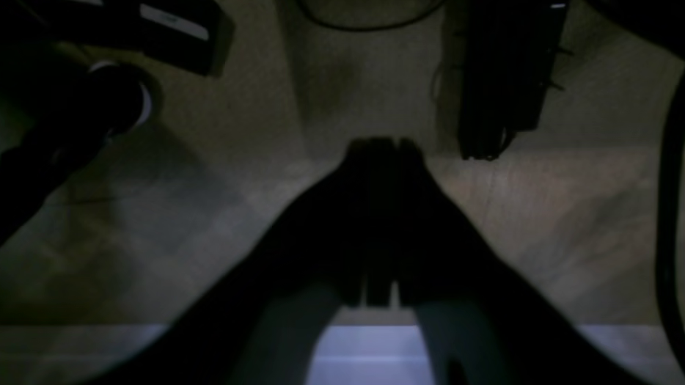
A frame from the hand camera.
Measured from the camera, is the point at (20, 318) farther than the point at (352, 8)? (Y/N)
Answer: Y
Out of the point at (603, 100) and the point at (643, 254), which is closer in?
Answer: point at (603, 100)
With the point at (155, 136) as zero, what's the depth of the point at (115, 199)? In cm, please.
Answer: 13.6
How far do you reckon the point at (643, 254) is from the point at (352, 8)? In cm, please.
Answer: 87.4
